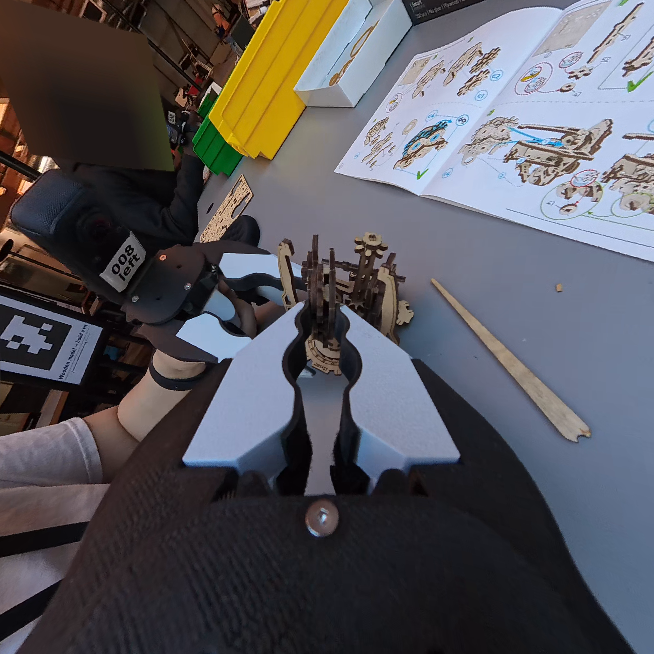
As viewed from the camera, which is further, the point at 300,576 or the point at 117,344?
the point at 117,344

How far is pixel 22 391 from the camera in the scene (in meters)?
2.161

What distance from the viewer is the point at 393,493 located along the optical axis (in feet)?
0.186

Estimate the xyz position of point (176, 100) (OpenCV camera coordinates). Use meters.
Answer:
(-2.159, -3.237, 3.930)

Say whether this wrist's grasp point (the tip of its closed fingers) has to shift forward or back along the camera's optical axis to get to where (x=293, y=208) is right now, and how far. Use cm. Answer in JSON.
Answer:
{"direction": "forward", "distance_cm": 21.1}

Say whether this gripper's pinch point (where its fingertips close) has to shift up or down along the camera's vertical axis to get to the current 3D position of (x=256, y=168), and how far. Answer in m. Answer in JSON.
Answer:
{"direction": "up", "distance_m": 0.311}

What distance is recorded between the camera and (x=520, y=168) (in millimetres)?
160

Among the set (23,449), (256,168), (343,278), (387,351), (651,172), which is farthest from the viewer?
(256,168)

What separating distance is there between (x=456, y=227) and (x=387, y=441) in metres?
0.160

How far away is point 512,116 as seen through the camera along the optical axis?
0.175m

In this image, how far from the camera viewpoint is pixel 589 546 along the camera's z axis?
0.308 feet

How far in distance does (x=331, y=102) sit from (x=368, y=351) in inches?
16.94

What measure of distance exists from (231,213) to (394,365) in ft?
1.853

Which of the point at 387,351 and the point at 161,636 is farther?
the point at 387,351

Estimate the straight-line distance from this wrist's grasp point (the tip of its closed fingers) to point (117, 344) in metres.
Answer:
4.439

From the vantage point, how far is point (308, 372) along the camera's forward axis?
19.2 cm

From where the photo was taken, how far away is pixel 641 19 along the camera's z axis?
0.473 ft

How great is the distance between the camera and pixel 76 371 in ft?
2.501

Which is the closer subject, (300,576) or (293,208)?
(300,576)

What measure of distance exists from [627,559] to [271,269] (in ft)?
0.724

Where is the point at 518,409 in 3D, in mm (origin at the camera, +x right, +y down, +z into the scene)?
(85, 36, 122)

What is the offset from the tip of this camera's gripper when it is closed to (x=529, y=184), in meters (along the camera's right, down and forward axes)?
(0.115, -0.066, 0.000)

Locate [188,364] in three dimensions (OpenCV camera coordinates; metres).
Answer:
(-0.134, 0.036, 0.265)

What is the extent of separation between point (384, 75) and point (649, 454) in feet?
1.371

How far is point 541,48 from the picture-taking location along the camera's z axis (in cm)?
18.1

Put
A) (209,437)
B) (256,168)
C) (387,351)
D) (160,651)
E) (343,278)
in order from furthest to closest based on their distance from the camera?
(256,168), (343,278), (387,351), (209,437), (160,651)

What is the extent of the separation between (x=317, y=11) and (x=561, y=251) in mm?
541
